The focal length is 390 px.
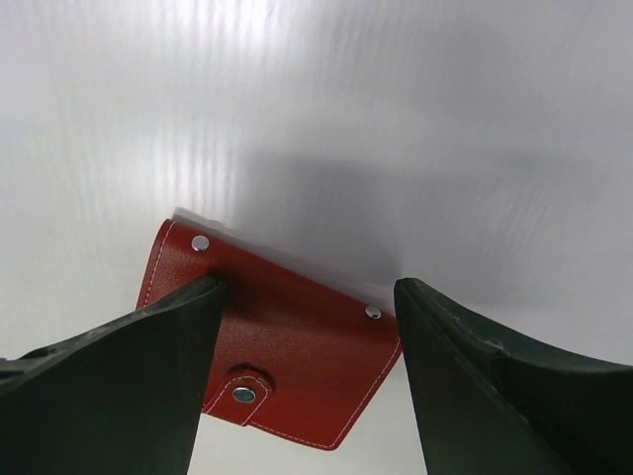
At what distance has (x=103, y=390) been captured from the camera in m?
0.066

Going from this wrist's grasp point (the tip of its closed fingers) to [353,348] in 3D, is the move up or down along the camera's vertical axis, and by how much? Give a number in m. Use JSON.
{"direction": "down", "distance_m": 0.027}

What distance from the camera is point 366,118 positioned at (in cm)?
13.1

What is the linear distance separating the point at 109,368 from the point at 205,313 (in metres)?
0.057

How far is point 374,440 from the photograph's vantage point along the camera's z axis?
0.206m

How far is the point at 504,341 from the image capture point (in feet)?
0.268

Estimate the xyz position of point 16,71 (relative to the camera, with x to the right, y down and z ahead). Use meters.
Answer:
(-0.102, -0.056, 0.132)

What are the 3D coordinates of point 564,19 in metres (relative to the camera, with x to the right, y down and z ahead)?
(0.074, -0.064, 0.114)

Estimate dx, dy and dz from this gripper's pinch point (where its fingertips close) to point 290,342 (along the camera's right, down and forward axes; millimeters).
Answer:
(-7, 25, 7)

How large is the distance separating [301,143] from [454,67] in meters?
0.055

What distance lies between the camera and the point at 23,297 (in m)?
0.178

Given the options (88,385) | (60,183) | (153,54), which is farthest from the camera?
(60,183)

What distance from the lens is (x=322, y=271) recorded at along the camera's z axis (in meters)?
0.160

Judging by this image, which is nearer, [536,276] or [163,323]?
[163,323]

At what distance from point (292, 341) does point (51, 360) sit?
101mm

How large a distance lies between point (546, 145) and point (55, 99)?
0.562 feet

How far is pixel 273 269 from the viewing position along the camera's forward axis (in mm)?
146

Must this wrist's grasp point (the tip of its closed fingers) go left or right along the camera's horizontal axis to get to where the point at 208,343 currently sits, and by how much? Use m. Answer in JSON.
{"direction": "left", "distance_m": 0.033}

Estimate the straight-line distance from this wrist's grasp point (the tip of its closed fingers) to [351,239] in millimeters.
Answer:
24

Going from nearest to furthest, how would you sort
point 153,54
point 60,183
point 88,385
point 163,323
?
point 88,385 → point 163,323 → point 153,54 → point 60,183

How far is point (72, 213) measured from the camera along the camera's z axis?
0.156 meters

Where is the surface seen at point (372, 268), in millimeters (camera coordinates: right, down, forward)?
(24, 14, 157)

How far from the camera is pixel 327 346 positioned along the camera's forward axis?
15.6cm

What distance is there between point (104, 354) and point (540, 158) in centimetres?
14.1

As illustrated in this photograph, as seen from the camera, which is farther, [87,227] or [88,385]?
[87,227]

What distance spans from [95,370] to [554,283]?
16.1cm

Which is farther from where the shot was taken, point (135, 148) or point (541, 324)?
point (541, 324)
